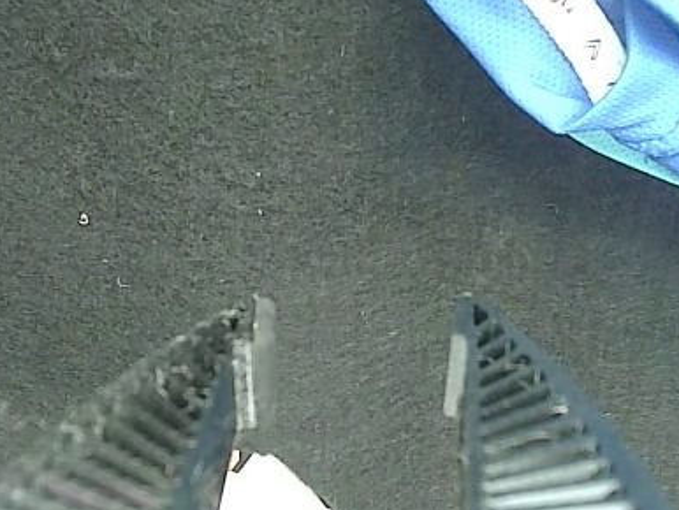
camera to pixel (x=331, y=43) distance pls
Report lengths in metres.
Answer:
It's 0.205 metres away.
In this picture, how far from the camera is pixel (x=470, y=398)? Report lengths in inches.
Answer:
Looks like 4.2 inches.
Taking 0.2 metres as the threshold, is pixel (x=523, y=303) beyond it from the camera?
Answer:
Yes.
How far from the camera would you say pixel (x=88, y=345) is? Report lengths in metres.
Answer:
Maybe 0.255 metres.
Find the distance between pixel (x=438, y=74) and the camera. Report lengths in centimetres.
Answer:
Roughly 21.0 centimetres from the viewpoint.
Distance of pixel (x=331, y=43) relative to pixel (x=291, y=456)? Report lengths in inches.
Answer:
approx 5.6 inches
